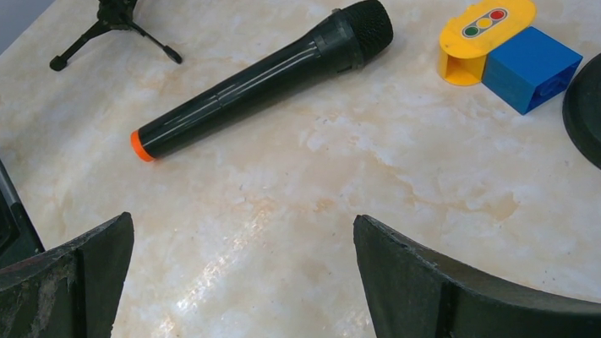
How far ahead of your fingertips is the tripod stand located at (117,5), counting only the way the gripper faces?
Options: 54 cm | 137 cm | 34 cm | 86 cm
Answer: 34 cm
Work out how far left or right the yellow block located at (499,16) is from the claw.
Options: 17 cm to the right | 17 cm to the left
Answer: 17 cm to the right
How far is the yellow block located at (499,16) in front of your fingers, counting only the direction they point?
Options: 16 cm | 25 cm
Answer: 16 cm
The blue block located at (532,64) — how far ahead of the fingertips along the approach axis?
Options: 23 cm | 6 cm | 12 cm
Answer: 12 cm
